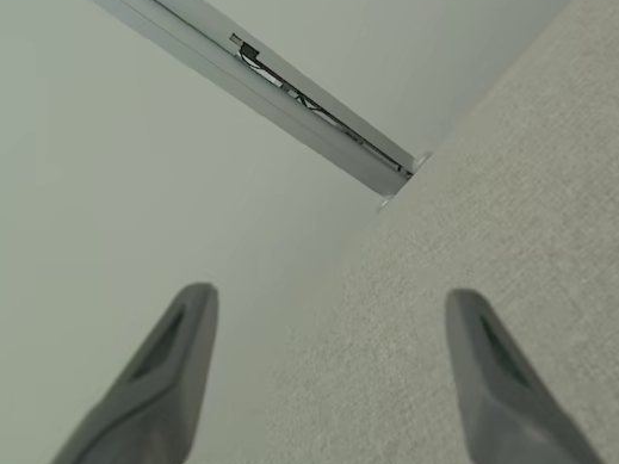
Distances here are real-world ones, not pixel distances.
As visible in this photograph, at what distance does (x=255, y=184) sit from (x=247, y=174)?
1.6cm

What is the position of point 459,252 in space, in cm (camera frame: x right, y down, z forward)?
(7.8, 1.0, 29.9)

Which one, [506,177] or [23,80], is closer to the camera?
[506,177]

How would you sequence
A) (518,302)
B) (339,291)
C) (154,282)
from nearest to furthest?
(518,302) → (339,291) → (154,282)

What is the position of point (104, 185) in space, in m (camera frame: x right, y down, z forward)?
(-0.255, -0.058, 0.744)

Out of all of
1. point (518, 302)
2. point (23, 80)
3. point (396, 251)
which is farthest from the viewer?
point (23, 80)

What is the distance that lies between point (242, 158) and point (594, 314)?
0.57m

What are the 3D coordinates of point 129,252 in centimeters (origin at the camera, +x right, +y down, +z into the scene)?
(-24.0, 2.7, 79.1)

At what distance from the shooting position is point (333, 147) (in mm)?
719

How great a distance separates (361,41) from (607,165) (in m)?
0.46

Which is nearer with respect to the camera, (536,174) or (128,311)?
(536,174)

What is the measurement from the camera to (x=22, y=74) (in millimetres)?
679

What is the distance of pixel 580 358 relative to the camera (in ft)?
0.65

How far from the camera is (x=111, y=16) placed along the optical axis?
0.65 m

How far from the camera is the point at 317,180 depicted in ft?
2.42

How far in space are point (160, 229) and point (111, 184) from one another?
82 millimetres

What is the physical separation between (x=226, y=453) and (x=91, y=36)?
47.7 centimetres

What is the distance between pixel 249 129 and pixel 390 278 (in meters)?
0.41

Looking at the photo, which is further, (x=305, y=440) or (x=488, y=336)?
(x=305, y=440)

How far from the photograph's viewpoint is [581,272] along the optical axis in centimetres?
21.8

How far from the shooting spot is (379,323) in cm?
32.8

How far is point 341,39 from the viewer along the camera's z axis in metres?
0.66

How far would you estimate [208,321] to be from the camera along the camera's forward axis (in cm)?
10.0
